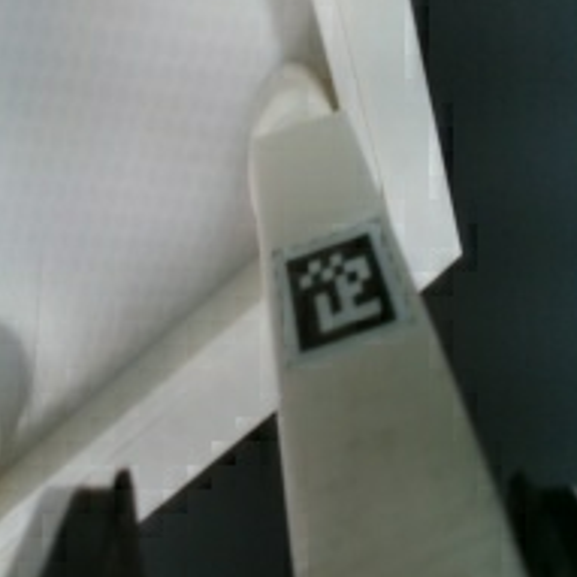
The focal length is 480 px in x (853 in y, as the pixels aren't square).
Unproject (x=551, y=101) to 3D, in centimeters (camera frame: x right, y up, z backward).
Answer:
(10.6, 4.3, -19.3)

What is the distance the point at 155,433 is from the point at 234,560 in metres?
0.07

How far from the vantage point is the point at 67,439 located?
0.20m

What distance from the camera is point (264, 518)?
237mm

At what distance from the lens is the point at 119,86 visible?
0.18 metres

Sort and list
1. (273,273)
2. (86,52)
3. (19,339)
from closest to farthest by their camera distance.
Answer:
(273,273), (86,52), (19,339)

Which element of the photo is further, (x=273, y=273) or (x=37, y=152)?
(x=37, y=152)

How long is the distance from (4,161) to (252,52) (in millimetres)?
99

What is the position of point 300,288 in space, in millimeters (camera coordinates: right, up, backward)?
(3, 0, -109)

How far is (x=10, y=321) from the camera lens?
0.662 ft

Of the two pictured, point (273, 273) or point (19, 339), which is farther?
point (19, 339)

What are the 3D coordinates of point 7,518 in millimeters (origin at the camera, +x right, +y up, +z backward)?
(-114, -52, -196)

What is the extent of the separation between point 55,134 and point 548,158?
0.651ft

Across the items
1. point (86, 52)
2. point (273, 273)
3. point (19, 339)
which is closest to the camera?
point (273, 273)

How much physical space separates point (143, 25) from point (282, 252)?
0.09 metres

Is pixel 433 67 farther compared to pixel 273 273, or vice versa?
pixel 433 67

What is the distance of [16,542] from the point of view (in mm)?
200

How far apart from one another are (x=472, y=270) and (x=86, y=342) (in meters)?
0.17

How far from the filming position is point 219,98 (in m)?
0.18

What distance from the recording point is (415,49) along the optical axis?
0.16 meters

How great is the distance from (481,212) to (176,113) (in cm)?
12.9

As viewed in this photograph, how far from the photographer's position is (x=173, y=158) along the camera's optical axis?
0.19 m

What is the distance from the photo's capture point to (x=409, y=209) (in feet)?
0.56
